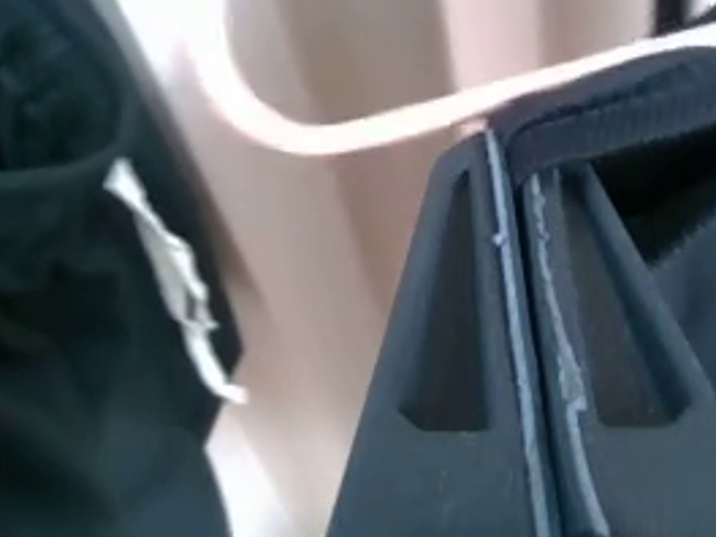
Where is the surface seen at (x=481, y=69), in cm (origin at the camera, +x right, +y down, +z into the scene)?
(9.6, -15.6, 67.1)

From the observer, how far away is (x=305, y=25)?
612mm

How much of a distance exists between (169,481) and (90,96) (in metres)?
0.181

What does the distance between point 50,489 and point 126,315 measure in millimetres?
86

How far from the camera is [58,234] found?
1.012 ft

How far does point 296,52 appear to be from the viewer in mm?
622

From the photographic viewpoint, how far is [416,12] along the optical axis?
2.076 feet

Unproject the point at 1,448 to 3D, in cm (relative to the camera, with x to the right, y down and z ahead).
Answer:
(-11.0, 5.5, 29.0)

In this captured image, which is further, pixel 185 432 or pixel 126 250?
pixel 185 432

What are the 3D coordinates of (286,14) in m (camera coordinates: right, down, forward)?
(-0.049, -0.176, 0.603)

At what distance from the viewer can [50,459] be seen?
0.311 m

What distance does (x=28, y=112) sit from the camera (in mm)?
367

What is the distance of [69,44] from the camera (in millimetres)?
354

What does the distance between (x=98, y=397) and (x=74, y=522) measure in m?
0.052

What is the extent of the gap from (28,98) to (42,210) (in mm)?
101

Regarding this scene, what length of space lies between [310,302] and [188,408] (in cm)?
36.5

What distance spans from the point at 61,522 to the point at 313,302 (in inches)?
19.76

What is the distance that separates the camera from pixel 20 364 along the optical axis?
0.314 meters

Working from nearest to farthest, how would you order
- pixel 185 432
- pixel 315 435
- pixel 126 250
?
pixel 126 250 < pixel 185 432 < pixel 315 435

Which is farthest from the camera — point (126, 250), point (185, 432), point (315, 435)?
point (315, 435)

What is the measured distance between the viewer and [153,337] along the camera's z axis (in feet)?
1.328

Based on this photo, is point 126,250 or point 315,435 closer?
point 126,250

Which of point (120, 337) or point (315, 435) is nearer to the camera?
point (120, 337)
